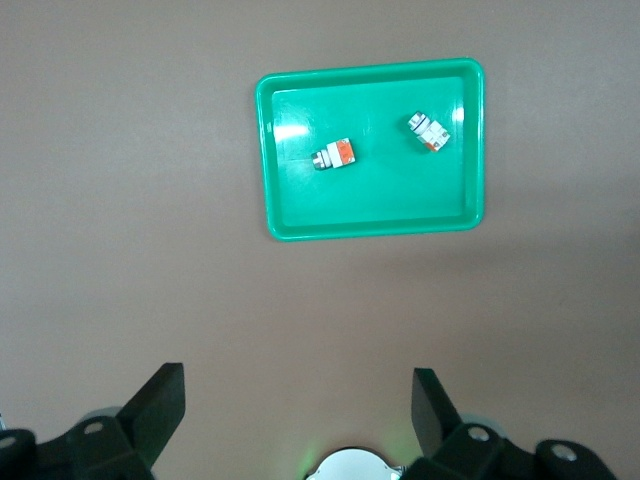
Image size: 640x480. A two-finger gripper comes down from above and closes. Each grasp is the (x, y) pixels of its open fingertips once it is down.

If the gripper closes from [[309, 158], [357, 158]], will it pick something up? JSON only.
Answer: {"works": true}

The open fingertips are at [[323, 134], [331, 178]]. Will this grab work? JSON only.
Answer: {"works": true}

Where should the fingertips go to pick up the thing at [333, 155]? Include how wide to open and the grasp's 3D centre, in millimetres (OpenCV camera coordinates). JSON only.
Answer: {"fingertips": [[327, 138], [338, 173]], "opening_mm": 56, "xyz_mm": [15, -137, 601]}

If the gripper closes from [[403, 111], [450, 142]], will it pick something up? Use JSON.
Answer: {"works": true}

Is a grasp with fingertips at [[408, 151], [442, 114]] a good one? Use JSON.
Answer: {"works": true}

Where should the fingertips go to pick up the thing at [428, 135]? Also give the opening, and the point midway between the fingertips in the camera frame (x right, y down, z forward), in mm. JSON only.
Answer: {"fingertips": [[411, 145], [437, 118]], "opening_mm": 54, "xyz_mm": [153, -170, 587]}

